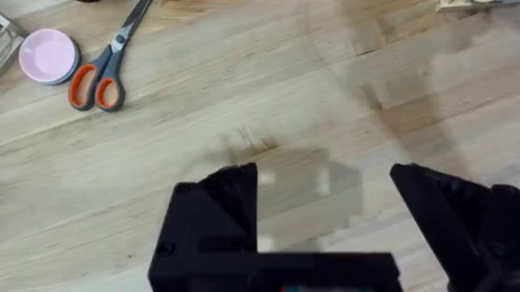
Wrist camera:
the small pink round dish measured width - 0.086m
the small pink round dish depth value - 0.434m
